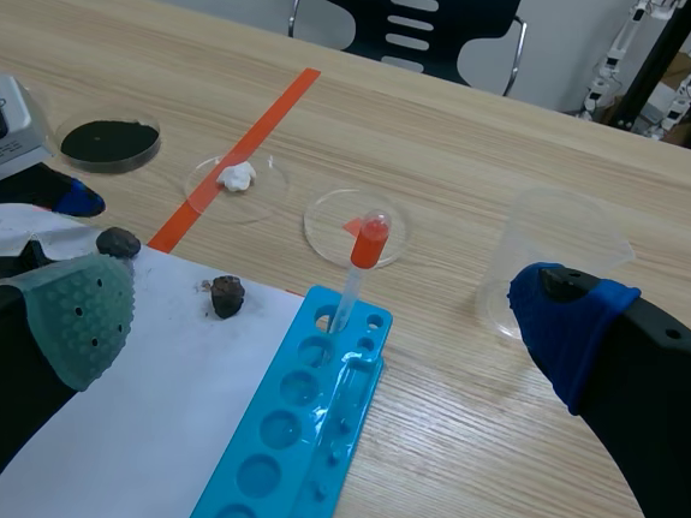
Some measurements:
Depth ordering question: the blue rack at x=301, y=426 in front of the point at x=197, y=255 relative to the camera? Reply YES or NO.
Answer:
YES.
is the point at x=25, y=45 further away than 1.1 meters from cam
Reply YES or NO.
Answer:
NO.
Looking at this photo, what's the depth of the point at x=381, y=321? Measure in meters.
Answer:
0.265 meters.
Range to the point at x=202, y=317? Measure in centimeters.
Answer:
33.5 centimeters.
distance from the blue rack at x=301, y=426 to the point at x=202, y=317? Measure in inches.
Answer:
5.7 inches.
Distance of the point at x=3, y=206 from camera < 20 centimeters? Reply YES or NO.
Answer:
NO.
